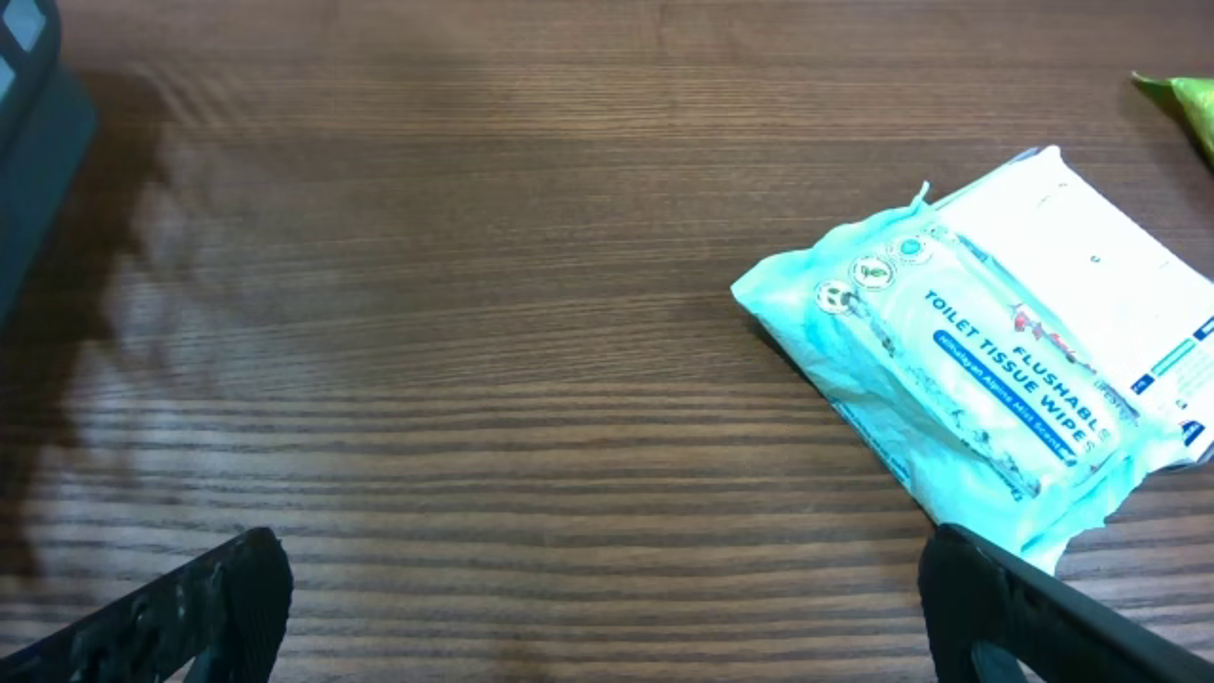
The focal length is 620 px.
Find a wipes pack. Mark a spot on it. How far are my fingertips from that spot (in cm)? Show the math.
Where the fingertips would meet: at (602, 560), depth ≈ 9.5 cm
Wipes pack: at (924, 315), depth ≈ 19.0 cm
Forward = object depth - fingertip depth = 19.0 - 9.5 = 9.5 cm
Right of the fingertips ≈ 9.9 cm
Down from the fingertips ≈ -4.2 cm
Total distance = √(forward² + right² + down²) = √(9.5² + 9.9² + (-4.2)²) = 14.3 cm
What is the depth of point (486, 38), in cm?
30.4
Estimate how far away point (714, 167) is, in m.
0.270
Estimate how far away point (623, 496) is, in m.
0.197
